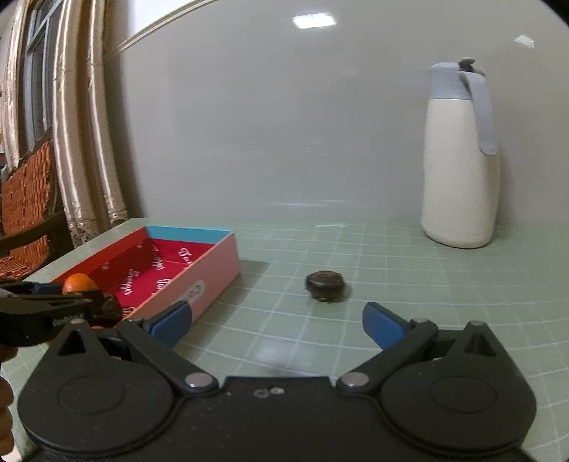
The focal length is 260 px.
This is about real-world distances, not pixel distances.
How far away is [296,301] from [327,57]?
419mm

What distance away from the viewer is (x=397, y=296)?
0.25 m

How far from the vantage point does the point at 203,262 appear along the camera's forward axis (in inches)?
10.01

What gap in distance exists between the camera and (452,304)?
0.22m

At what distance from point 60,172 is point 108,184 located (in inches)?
6.98

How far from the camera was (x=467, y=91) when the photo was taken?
227 mm

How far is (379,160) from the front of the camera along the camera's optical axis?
0.43 meters

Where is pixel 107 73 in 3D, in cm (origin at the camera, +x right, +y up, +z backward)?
(-52.0, 52.2, -56.3)

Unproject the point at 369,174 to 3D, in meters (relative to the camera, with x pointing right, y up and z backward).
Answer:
(0.167, 0.123, -0.447)

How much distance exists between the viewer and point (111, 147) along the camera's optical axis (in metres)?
0.60

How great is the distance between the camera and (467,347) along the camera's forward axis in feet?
0.21

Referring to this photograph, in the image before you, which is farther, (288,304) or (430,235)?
(430,235)

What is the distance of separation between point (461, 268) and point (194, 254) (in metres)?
0.35

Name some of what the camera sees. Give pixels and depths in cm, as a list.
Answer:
- small dark brown fruit (325, 281): 24.8 cm
- grey lid (447, 84): 24.5 cm

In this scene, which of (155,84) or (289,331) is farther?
(155,84)

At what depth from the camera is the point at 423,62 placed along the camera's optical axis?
32.5 cm

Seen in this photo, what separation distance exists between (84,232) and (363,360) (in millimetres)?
764

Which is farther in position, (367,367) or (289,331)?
(289,331)
